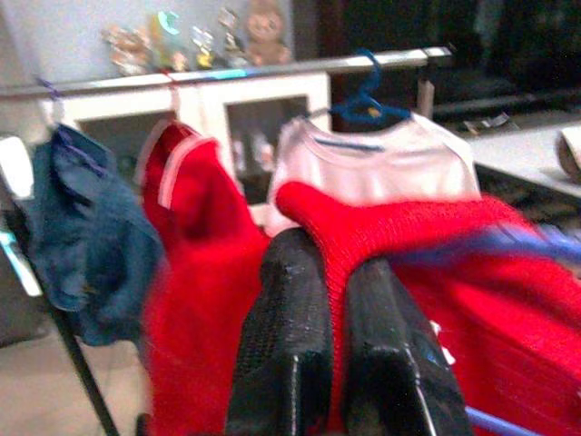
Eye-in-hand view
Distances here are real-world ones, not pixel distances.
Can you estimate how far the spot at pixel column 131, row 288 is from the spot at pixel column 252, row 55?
Around 84.0 centimeters.
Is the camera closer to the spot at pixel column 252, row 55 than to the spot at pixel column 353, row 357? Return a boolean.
false
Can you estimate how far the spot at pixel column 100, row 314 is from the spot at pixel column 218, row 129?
It comes to 52.9 centimeters.
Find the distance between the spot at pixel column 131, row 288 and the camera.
Looks like 52.0 centimeters.
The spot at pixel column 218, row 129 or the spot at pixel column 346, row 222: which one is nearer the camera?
The spot at pixel column 346, row 222 is closer to the camera.
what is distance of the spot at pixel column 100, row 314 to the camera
I'd estimate 55.4 centimeters.
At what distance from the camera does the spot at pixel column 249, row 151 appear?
I'd estimate 99.3 centimeters.
